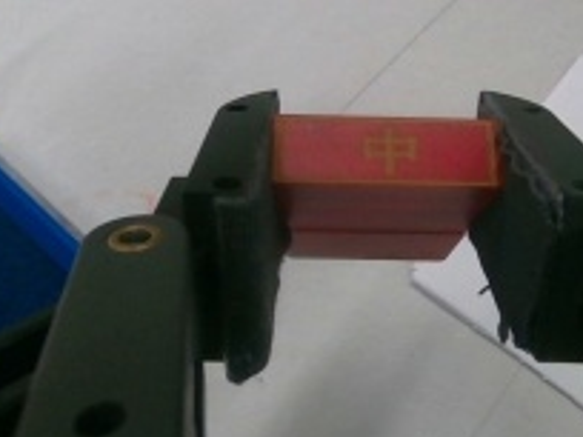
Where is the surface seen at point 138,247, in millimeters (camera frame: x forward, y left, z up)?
(75, 18, -3)

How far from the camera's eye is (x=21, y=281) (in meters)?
0.169

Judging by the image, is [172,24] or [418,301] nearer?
[418,301]

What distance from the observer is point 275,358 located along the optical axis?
6.84 inches

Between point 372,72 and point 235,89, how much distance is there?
47 millimetres

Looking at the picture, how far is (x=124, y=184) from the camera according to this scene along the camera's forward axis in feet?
0.644

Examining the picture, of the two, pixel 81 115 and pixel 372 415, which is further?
pixel 81 115

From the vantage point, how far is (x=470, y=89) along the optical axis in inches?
8.22

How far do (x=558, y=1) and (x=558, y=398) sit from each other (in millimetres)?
146

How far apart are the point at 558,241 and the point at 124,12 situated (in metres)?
0.191

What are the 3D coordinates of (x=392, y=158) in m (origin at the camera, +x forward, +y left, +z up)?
(0.082, -0.014, 0.008)

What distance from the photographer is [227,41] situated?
0.219 meters

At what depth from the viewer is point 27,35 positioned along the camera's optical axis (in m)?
0.220

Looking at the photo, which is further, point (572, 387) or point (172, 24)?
point (172, 24)

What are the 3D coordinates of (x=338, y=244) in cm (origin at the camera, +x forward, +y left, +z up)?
(11.0, -0.9, -0.4)

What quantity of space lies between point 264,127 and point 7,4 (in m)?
0.179

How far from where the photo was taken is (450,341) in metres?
0.174

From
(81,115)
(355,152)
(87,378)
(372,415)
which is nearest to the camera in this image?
(87,378)

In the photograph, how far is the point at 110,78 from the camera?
21.3 cm

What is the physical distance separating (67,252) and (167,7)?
10.2 cm

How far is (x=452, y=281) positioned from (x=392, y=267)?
0.018m

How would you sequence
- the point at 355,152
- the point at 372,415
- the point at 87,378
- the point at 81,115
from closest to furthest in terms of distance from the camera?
the point at 87,378, the point at 355,152, the point at 372,415, the point at 81,115

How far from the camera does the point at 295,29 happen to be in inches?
8.67
